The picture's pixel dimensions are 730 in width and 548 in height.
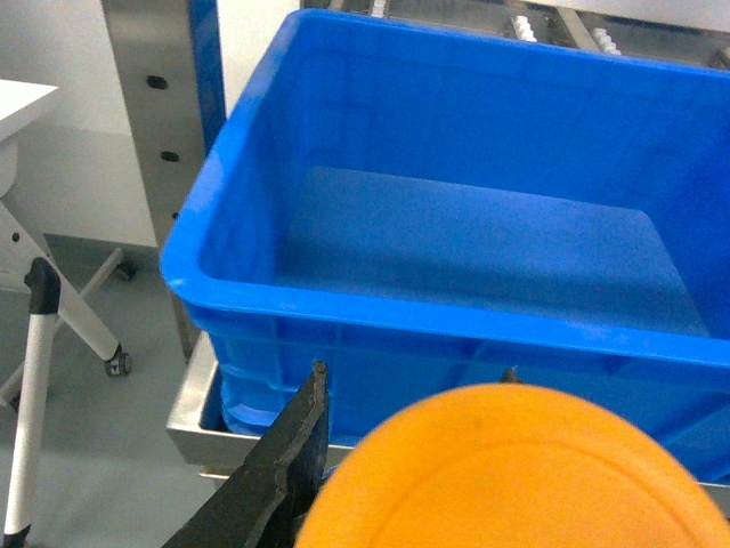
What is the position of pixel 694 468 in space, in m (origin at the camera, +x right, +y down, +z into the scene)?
(0.210, 0.120, 0.298)

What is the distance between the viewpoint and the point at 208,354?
0.329m

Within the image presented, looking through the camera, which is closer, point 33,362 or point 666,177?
point 666,177

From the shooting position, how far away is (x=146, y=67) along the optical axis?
27.1cm

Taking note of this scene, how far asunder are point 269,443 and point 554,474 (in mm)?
46

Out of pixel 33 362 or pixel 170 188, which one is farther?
pixel 33 362

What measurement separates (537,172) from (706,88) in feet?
0.520

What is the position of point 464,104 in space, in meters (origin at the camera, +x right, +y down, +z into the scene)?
(0.088, -0.174, 0.435)

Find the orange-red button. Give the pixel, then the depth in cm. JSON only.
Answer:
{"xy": [512, 481], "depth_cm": 6.6}

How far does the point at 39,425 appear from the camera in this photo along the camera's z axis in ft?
2.767

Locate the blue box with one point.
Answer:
[342, 299]

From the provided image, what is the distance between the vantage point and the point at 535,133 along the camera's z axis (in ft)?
1.489

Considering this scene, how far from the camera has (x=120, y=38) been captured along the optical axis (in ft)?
0.857

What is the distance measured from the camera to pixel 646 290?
0.446m

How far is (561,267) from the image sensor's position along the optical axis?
451 millimetres

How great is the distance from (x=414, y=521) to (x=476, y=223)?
17.15 inches

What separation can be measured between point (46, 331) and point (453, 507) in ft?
3.265

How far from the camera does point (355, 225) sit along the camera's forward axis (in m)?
0.452

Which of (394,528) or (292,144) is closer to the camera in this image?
(394,528)
